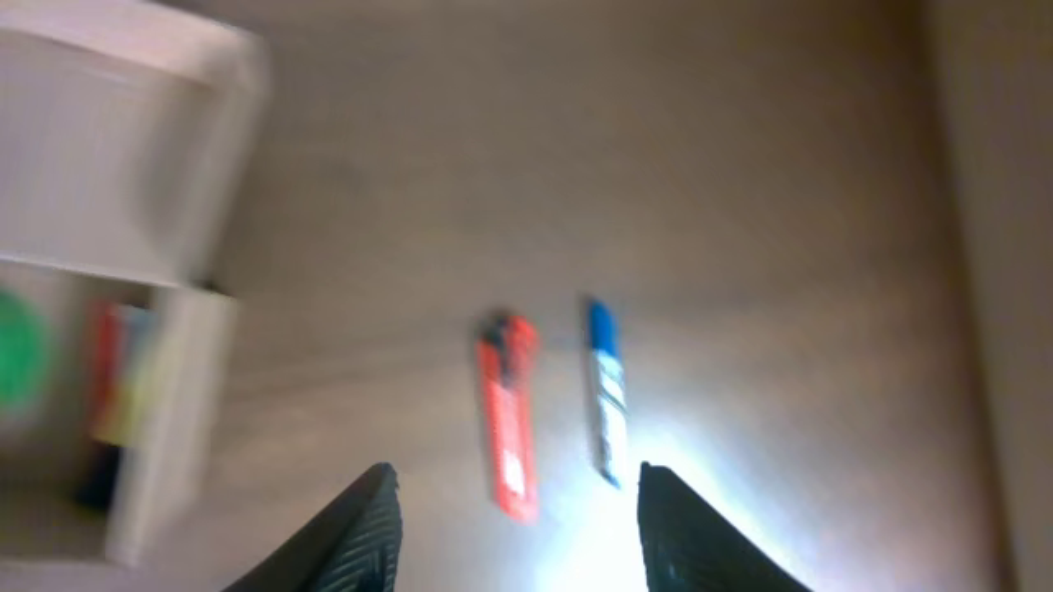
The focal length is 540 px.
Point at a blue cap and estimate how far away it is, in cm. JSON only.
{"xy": [601, 319], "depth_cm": 41.5}
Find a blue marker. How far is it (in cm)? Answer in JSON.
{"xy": [604, 362], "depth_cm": 41.5}
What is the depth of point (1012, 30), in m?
0.47
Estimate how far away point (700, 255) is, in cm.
45.4
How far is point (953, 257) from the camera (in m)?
0.53
